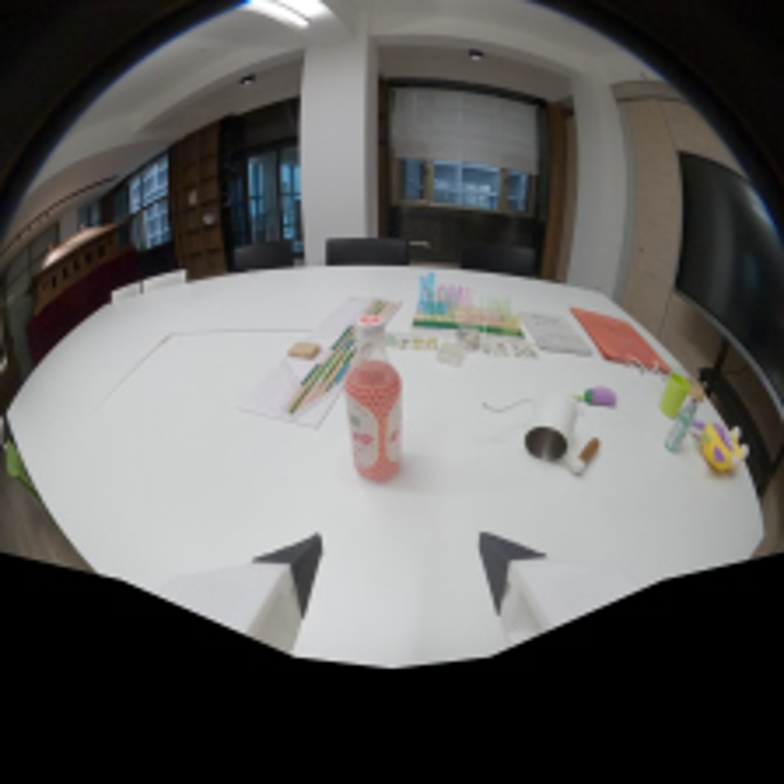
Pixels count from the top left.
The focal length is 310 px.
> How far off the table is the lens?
It's 34.2 cm up.
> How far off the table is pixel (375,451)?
It's 6.6 cm up.
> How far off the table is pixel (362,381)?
Its height is 16.0 cm.
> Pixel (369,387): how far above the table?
It's 15.6 cm up.
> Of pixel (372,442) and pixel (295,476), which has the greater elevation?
It's pixel (372,442).
